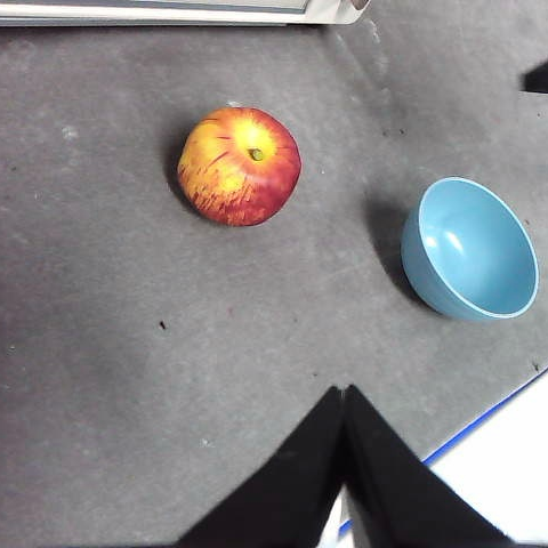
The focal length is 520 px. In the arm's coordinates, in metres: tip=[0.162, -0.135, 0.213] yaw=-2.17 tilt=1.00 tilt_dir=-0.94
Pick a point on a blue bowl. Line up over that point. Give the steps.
Blue bowl: pixel (468, 257)
Spot straight below the gripper: (170, 511)
Gap right in the image ≈ 0.222 m
Gap up in the image ≈ 0.218 m
Image right, in the arm's axes = (cos(yaw), sin(yaw)) = (cos(-2.17), sin(-2.17)) = (-0.564, -0.826)
Image up, in the arm's axes = (-sin(yaw), cos(yaw)) = (0.826, -0.564)
Move = gap right × image right + gap up × image up = 0.222 × (-0.564, -0.826) + 0.218 × (0.826, -0.564) = (0.055, -0.306) m
Goal = tip + move = (0.162, -0.135) + (0.055, -0.306) = (0.217, -0.441) m
Length of the move = √(0.055² + (-0.306)²) = 0.311 m
Already lined up (within 0.02 m)? 0.311 ≥ 0.02, so no
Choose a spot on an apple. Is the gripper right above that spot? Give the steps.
Apple: pixel (240, 156)
Spot straight below the gripper: (170, 511)
Gap right in the image ≈ -0.006 m (measured parallel to the ground, though from here the point appears right of the landing spot)
Gap up in the image ≈ 0.186 m
Image right, in the arm's axes = (cos(yaw), sin(yaw)) = (cos(-2.17), sin(-2.17)) = (-0.564, -0.826)
Image up, in the arm's axes = (-sin(yaw), cos(yaw)) = (0.826, -0.564)
Move = gap right × image right + gap up × image up = -0.006 × (-0.564, -0.826) + 0.186 × (0.826, -0.564) = (0.157, -0.100) m
Goal = tip + move = (0.162, -0.135) + (0.157, -0.100) = (0.319, -0.235) m
Length of the move = √(0.157² + (-0.100)²) = 0.186 m
Lined up (within 0.02 m)? 0.186 ≥ 0.02, so no
